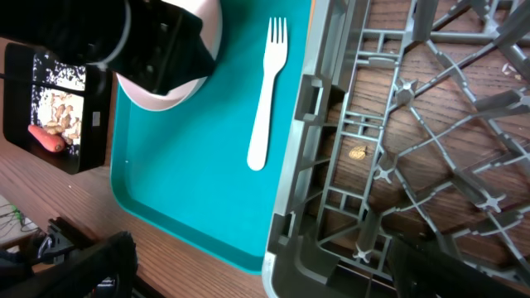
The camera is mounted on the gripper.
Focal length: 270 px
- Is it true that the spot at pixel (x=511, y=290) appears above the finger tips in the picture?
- No.
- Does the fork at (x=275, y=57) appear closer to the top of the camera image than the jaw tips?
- Yes.
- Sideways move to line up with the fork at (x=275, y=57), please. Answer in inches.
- 0.4 in to the right, roughly.
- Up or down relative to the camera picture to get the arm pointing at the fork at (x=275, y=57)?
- Looks like up.
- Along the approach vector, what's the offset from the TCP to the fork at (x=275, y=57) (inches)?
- Roughly 8.7 in ahead of the tips.
